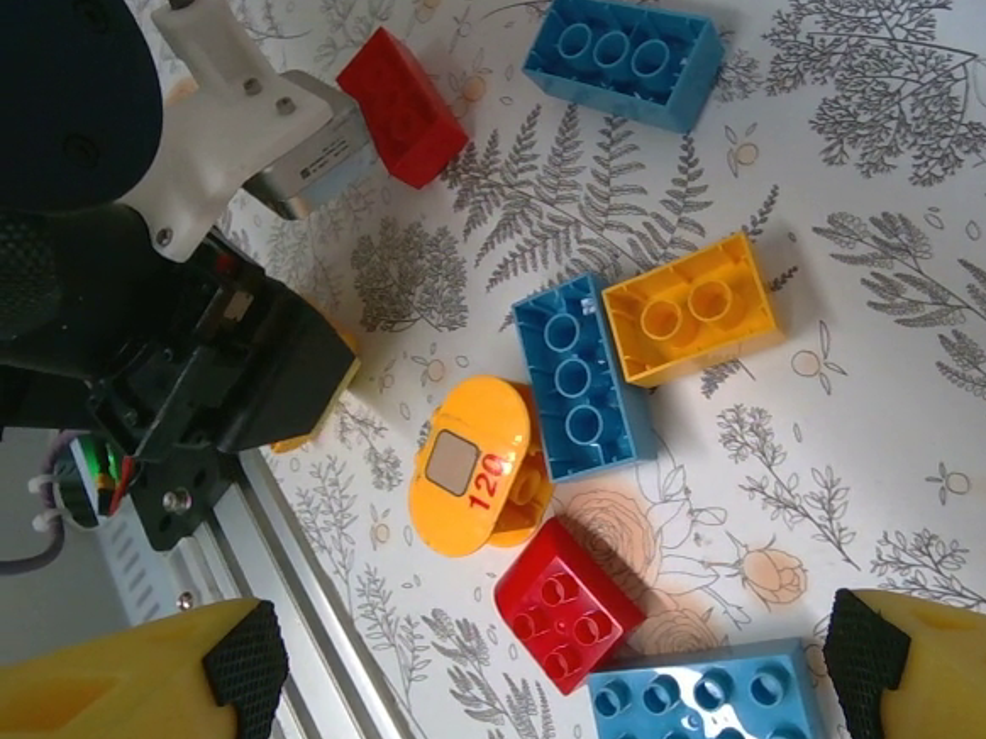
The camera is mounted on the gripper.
how about the red cube located at 415,129, up or down from the gripper axis in the gripper cam?
Up

Would the gripper have to move left or right to meet the red cube located at 415,129?
Left

Do I correct left or right to get aligned with the blue brick located at 593,416?
Right

How far must the end effector move forward until its tips are level with the red cube located at 415,129?
About 215 mm

